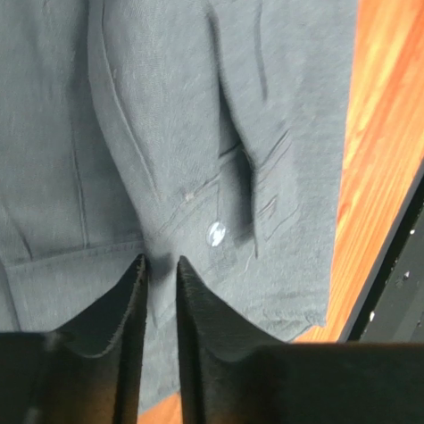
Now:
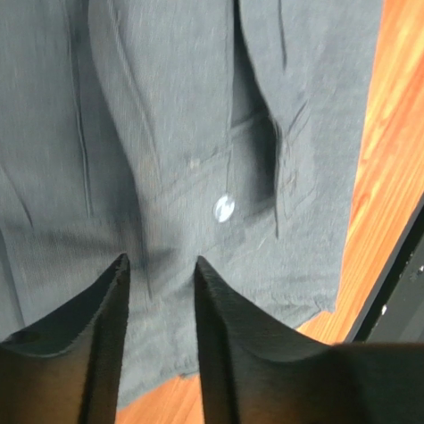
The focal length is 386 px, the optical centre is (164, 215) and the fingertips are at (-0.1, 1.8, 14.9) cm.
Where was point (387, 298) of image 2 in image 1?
[375, 305]
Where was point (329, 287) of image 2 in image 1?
[319, 302]
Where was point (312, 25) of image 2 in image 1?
[290, 59]
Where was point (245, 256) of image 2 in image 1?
[236, 276]
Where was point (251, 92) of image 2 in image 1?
[231, 127]
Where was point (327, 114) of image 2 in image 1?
[308, 139]
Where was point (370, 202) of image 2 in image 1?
[351, 211]
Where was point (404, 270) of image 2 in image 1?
[390, 276]
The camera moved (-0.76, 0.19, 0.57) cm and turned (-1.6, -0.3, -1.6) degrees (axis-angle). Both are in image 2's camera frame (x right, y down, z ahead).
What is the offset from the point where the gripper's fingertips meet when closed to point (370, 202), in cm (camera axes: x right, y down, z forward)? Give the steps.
In image 1: (351, 211)
Lens distortion: small
With the camera's turn undone = (351, 211) rotated by (1.6, 0.3, 1.6) degrees = (354, 205)
Parallax in x = 354 - 370 = -16 px
Pixels from centre = 354 - 164 = 190 px
Depth = (focal length × move right - pixels from centre × move ahead) / parallax = (386 × (-0.76) - 190 × 0.57) / (-16) = (-293.36 - 108.3) / (-16) = -401.66 / (-16) = 25.1 cm
Right of the camera = (x - centre x) × depth / focal length = (370 - 164) × 25.1 / 386 = 13.4 cm
Down from the camera = (y - centre y) × depth / focal length = (202 - 215) × 25.1 / 386 = -0.8 cm
Offset = (right, down, depth) - fingertips = (13.4, -0.8, 25.1) - (-0.1, 1.8, 14.9) = (13.5, -2.6, 10.2) cm
Between the fingers? no
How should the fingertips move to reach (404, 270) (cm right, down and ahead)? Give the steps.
In image 1: (390, 276)
Lens distortion: small
With the camera's turn undone = (390, 276) rotated by (1.6, 0.3, 1.6) degrees = (390, 271)
Parallax in x = 390 - 404 = -14 px
Pixels from centre = 390 - 164 = 226 px
Depth = (focal length × move right - pixels from centre × move ahead) / parallax = (386 × (-0.76) - 226 × 0.57) / (-14) = (-293.36 - 128.82) / (-14) = -422.18 / (-14) = 30.2 cm
Right of the camera ≈ 19.0 cm
Down from the camera ≈ 4.3 cm
Offset = (right, down, depth) - fingertips = (19.0, 4.3, 30.2) - (-0.1, 1.8, 14.9) = (19.1, 2.5, 15.3) cm
Between the fingers? no
